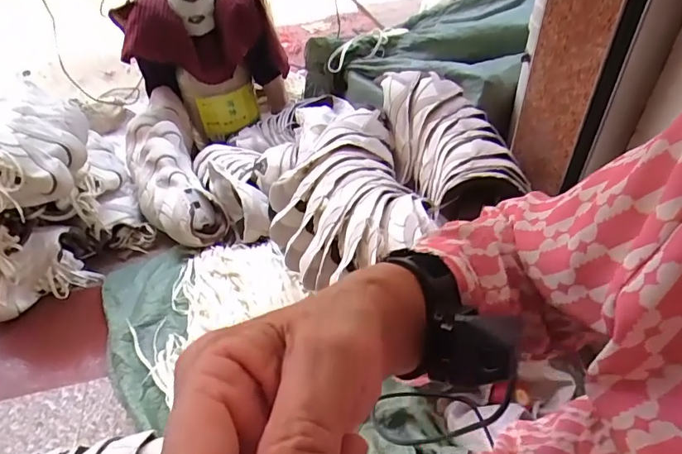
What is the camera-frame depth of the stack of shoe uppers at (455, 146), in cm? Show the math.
Edge pixels: (388, 72), (473, 218)
Physical span across the view ≈ 32.2 cm
Span in the image = √((473 − 388)² + (218 − 72)²) = 169 px
Focal length ≈ 480 px
Depth = focal length × physical span / span in the image = 480 × 32.2 / 169 = 91.5 cm
